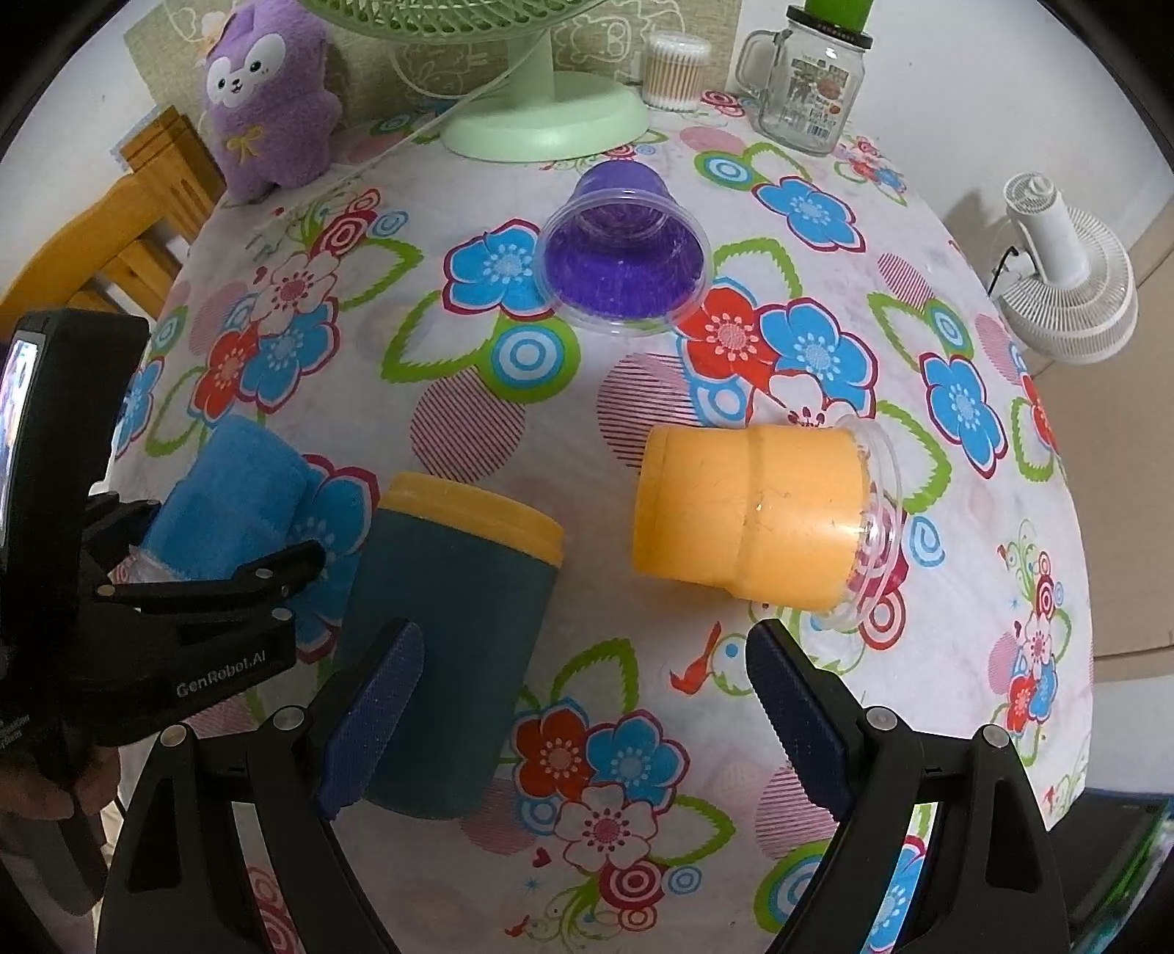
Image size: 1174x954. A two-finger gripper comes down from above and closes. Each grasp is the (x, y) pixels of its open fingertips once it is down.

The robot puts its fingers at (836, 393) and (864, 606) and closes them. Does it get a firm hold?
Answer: No

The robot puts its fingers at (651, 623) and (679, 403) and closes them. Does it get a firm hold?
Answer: Yes

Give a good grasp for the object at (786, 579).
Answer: [[753, 409], [777, 644]]

